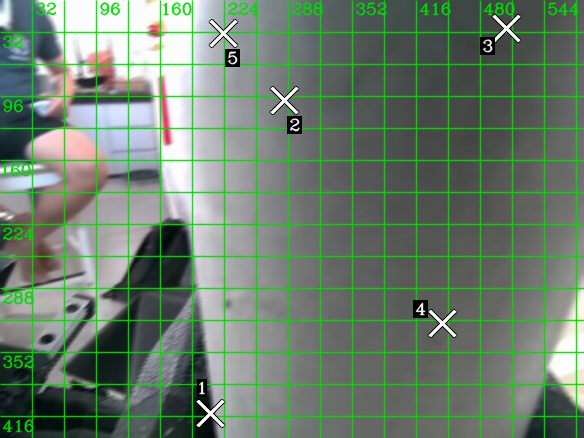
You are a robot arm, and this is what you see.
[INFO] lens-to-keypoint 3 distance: 4.1cm
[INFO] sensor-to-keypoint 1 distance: 6.3cm
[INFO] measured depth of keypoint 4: 5.2cm
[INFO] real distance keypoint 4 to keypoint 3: 3.4cm
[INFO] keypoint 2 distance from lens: 4.6cm
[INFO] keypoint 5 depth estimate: 4.8cm
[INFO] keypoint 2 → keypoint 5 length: 1.1cm
